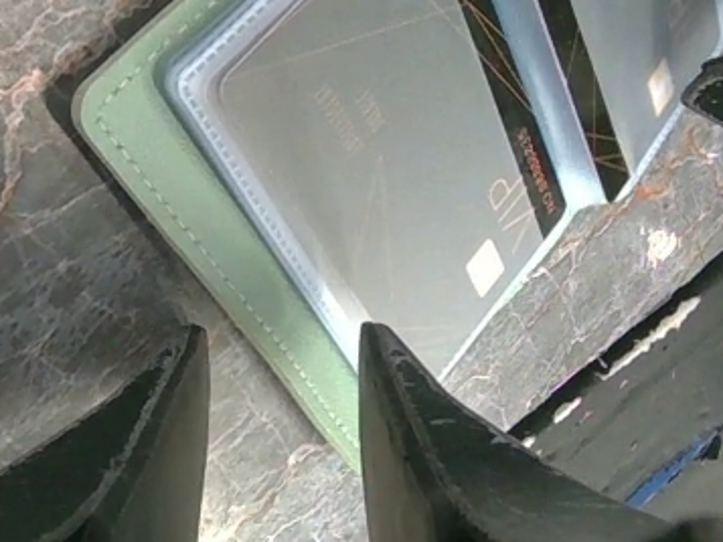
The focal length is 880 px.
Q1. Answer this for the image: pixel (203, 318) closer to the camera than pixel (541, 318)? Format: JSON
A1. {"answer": true}

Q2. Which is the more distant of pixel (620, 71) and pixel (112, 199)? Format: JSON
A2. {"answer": "pixel (620, 71)"}

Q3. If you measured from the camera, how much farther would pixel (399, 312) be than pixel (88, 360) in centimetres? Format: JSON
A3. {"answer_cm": 3.1}

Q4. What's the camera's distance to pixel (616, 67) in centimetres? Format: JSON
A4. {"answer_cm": 18.5}

